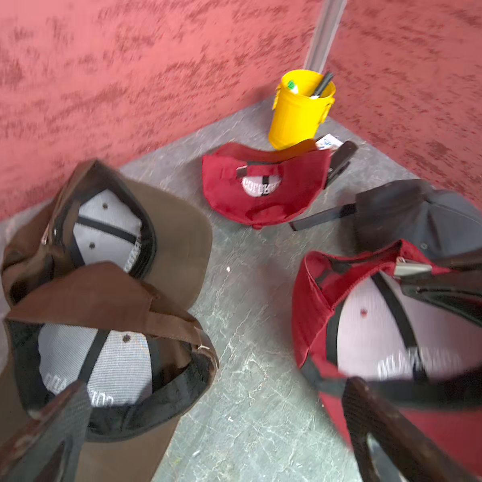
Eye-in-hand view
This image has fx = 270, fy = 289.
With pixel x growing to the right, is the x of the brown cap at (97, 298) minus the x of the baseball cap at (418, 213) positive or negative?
Negative.
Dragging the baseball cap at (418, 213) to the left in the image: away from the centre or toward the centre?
Toward the centre.
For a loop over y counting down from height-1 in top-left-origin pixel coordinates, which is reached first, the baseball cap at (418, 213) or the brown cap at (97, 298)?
The brown cap.
